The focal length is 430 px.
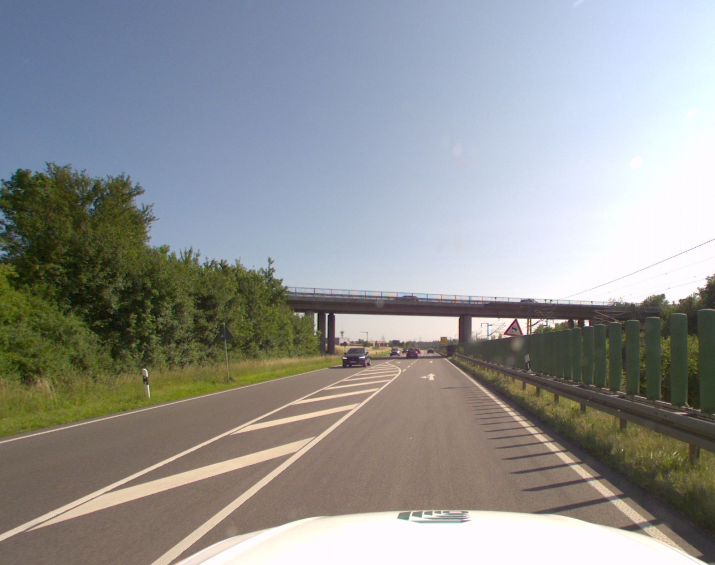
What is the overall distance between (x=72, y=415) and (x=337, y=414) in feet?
21.8

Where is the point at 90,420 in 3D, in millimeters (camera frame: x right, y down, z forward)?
(-5930, 3144, 10624)

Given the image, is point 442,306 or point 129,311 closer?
point 129,311

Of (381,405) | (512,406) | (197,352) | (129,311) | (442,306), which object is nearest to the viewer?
(512,406)

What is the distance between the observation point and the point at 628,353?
6572 mm

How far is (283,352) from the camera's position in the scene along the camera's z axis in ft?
133

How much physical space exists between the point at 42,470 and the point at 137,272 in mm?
16024

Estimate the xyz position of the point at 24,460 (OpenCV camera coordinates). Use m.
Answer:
(-4.61, 2.53, 6.68)

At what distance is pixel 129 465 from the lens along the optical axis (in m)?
6.10

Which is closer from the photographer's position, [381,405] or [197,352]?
[381,405]

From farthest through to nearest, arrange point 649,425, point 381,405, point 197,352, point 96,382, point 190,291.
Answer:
point 197,352 > point 190,291 > point 96,382 > point 381,405 > point 649,425

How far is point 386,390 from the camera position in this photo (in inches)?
603

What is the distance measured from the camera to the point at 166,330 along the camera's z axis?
2207 cm

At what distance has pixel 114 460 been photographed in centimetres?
643

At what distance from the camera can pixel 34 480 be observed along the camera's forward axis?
18.5ft

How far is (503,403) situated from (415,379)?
9.60m

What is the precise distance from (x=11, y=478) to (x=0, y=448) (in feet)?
8.46

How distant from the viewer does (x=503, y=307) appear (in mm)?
66185

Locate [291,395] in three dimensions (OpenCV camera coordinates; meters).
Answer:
(-2.05, 3.63, 14.18)

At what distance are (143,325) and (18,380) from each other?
5409mm

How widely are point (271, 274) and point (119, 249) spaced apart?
2451 centimetres

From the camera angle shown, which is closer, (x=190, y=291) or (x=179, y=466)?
(x=179, y=466)

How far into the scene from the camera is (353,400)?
12.4m
